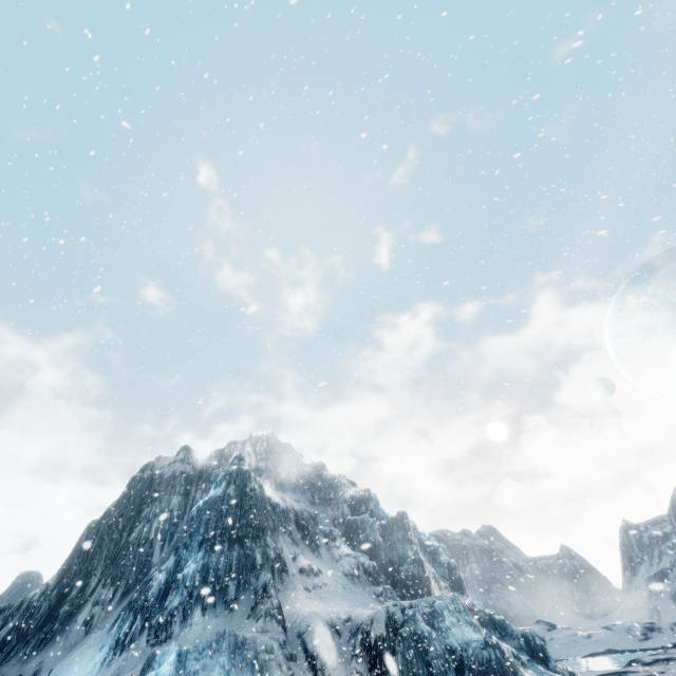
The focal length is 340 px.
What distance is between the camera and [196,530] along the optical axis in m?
28.0

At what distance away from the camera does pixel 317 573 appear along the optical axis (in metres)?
28.6

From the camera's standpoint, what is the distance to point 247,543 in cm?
2759

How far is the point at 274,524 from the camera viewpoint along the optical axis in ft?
104

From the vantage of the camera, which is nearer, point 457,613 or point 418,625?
point 418,625

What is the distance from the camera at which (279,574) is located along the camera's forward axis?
26469 mm

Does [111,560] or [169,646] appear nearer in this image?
[169,646]

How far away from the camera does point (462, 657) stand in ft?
53.3

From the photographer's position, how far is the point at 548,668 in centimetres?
1691

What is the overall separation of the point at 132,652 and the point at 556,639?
6100 cm

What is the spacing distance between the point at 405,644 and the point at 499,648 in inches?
171

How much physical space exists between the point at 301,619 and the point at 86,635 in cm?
1899

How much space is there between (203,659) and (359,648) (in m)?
7.75

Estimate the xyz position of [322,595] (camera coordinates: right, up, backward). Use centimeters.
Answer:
(-118, -1984, -2608)

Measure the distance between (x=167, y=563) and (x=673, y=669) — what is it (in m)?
36.4

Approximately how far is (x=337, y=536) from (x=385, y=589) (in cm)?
850

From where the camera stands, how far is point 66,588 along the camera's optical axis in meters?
30.3

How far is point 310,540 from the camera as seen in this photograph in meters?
33.2

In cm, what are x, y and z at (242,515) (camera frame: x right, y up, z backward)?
(-833, -1552, -2947)

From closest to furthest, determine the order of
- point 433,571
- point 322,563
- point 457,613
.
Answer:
point 457,613
point 322,563
point 433,571

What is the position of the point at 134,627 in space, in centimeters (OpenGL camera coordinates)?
(-1348, -1922, -2241)

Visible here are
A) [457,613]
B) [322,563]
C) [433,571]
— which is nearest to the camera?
[457,613]
